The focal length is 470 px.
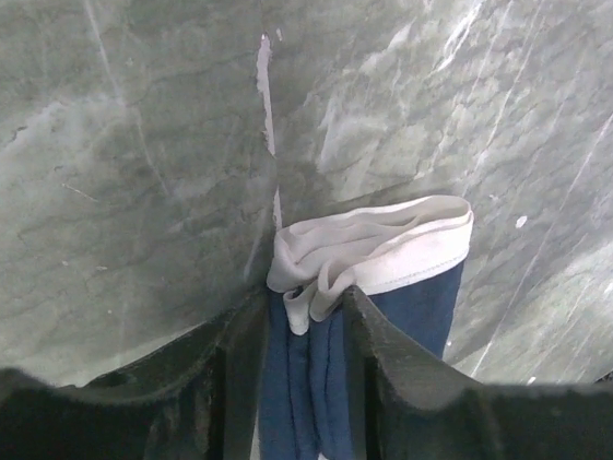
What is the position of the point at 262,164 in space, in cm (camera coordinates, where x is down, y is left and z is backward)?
(-1.8, 1.2, -12.9)

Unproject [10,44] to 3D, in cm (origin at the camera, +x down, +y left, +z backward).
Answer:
(-3.5, 5.6, -9.0)

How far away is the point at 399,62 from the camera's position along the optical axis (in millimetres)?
135

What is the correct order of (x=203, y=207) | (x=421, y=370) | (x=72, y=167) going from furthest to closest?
(x=203, y=207) > (x=72, y=167) > (x=421, y=370)

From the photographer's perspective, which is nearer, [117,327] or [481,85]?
[117,327]

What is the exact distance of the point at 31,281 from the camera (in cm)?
11.4

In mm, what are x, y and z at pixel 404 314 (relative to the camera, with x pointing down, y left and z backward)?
(30, -36, -170)

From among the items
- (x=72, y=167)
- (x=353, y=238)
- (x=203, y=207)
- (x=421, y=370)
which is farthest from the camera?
(x=353, y=238)

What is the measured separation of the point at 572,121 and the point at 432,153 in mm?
76

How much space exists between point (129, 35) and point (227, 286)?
75 millimetres

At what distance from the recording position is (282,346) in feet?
0.519

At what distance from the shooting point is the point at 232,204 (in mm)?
131

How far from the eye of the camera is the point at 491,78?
155 millimetres

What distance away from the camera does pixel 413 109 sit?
14.6 cm

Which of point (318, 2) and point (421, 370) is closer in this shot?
point (421, 370)

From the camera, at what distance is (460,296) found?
215 millimetres

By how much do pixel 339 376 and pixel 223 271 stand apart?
0.059 m

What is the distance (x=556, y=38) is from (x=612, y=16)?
1.18 inches

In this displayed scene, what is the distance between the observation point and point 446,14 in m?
0.135

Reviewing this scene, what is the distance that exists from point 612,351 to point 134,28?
1.390 feet

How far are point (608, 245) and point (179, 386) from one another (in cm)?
27.9

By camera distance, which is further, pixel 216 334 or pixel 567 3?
pixel 567 3

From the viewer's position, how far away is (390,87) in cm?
13.8
